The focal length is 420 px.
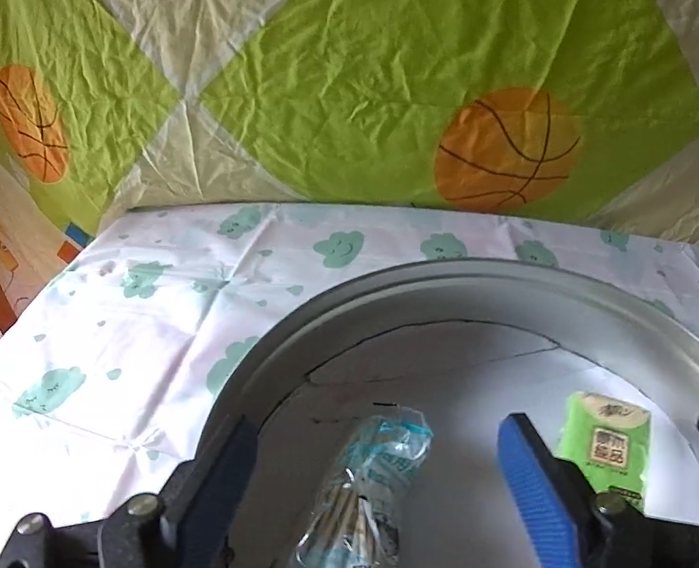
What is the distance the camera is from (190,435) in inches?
8.59

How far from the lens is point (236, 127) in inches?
15.16

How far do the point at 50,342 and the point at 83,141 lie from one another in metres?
0.25

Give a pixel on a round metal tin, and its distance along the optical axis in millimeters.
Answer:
(525, 283), 242 millimeters

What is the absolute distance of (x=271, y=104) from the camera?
1.206 ft

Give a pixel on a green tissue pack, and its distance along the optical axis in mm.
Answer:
(607, 447), 161 mm

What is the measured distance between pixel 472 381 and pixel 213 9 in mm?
378

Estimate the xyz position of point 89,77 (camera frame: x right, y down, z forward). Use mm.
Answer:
(-282, -227, 347)

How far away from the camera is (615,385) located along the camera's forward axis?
0.23m

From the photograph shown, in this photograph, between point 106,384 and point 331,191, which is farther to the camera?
point 331,191

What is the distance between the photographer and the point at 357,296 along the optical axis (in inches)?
9.17

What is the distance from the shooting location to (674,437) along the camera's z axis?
0.612 ft

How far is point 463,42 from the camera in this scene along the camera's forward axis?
31.1 centimetres

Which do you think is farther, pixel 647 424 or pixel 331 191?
pixel 331 191

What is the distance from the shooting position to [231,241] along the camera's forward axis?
1.321ft

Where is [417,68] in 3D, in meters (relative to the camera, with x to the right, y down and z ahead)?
(0.057, -0.192, 0.332)

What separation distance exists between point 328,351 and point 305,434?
51 millimetres

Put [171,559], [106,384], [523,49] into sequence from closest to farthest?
[171,559], [106,384], [523,49]

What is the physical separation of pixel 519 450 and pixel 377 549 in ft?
0.22
